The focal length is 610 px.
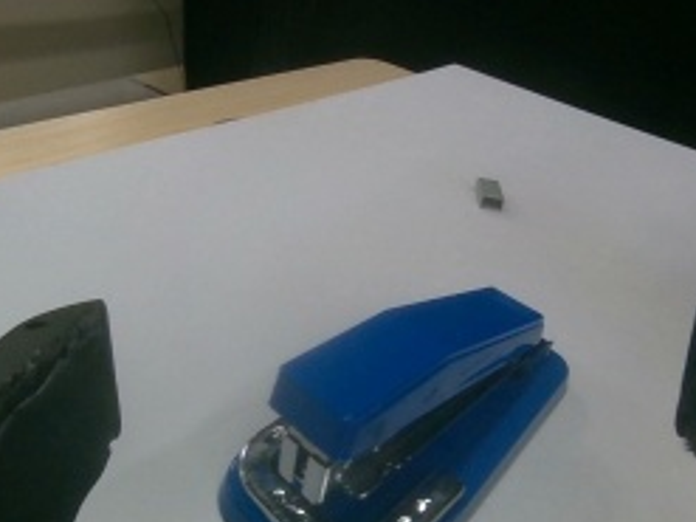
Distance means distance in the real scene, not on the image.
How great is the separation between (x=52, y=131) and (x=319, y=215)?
0.205 metres

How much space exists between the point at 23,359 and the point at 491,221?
0.966 feet

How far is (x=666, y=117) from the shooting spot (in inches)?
31.74

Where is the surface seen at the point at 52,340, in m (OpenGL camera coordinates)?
(-0.037, -0.010, -0.075)

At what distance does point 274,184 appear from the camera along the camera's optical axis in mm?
335

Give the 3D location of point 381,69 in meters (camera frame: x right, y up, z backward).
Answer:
(0.033, 0.186, -0.604)

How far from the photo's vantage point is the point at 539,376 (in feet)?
0.728

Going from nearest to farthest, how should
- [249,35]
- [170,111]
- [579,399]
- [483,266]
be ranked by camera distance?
[579,399] → [483,266] → [170,111] → [249,35]

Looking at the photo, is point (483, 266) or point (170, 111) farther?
point (170, 111)

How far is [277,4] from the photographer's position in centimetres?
132.4

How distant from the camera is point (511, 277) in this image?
0.295 m

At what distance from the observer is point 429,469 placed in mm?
173

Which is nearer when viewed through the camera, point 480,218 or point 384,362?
point 384,362

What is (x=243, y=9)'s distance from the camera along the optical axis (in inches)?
55.77

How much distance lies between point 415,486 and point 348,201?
0.190 meters

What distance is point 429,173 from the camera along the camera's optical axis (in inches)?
14.92

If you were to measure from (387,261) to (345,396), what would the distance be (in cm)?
16.0

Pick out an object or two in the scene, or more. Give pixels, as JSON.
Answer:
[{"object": "stapler", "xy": [398, 435]}]
